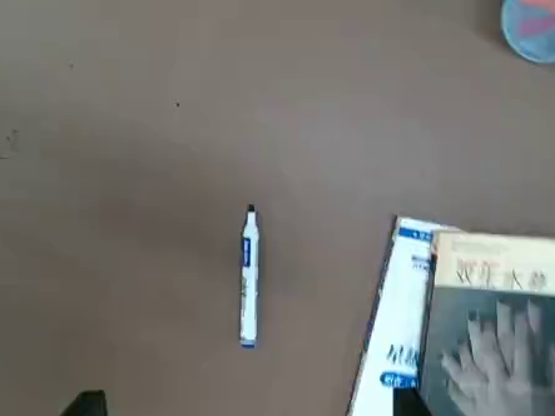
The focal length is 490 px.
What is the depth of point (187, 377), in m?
0.479
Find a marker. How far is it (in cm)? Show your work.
Pixel: (249, 241)
Edges: (247, 347), (251, 204)
Size in the image = sqrt((251 - 247)**2 + (347 - 204)**2) = 143 px
Real size ~ 13.7 cm
Depth = focal length * real size / size in the image = 490 * 13.7 / 143 = 46.9 cm
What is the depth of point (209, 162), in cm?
45.6
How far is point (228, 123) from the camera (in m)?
0.452
